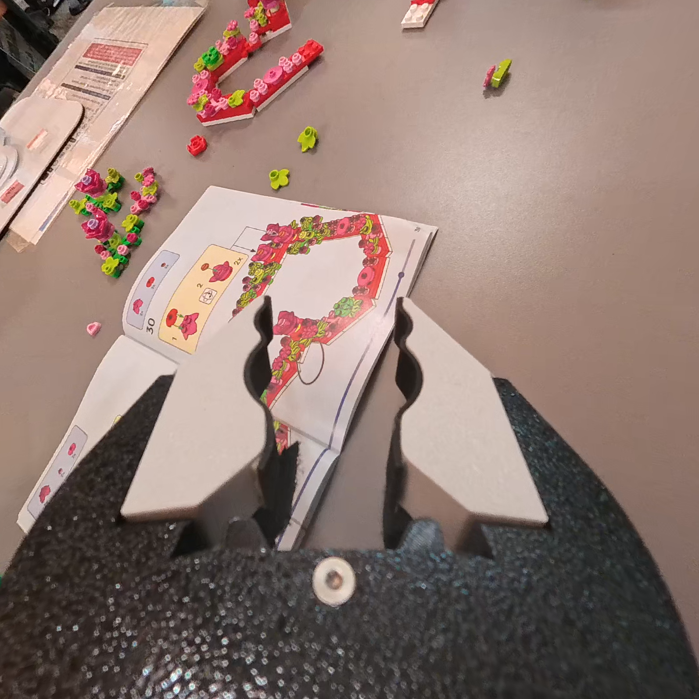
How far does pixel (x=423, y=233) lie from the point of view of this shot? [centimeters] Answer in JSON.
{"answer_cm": 18.2}
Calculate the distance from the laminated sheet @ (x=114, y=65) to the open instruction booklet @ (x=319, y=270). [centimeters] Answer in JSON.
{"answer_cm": 38.1}
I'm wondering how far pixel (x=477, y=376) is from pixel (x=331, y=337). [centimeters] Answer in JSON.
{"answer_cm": 9.7}
